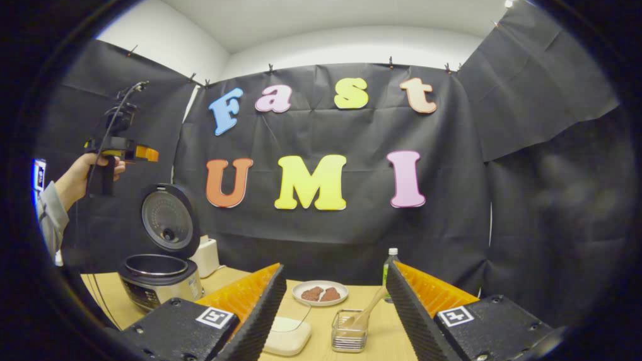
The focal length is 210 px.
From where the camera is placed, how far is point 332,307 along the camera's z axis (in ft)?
1.76

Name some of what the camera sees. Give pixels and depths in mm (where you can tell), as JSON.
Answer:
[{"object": "white plate", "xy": [320, 292], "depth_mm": 638}, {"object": "rice cooker", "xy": [161, 271]}, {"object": "green-labelled bottle", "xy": [386, 278]}, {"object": "grey sleeve", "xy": [50, 214]}, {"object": "white box", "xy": [206, 255], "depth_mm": 723}, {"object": "clear chopstick holder", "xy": [349, 331]}]

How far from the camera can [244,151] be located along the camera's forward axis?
108.1 centimetres

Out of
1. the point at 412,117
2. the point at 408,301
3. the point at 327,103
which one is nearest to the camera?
the point at 408,301

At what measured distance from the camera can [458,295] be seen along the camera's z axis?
0.07 metres

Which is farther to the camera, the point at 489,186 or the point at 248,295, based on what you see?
the point at 489,186

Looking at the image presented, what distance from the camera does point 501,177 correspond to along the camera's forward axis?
0.68 meters

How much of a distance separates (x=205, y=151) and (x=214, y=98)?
452 mm

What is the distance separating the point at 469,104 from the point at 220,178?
155.9 cm

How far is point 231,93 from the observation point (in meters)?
1.15

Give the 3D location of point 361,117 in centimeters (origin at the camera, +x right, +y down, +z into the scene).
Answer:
(22.2, -39.8, 105.1)

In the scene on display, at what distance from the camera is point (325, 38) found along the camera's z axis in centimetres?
148.1

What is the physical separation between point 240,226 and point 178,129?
2.848ft

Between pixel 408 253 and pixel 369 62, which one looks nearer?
pixel 408 253

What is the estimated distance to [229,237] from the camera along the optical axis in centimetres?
98.2

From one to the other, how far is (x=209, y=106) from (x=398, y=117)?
1204mm

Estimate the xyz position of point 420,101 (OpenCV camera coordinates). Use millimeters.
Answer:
(579, -537, 1003)

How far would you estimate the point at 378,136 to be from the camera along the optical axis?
1.01m
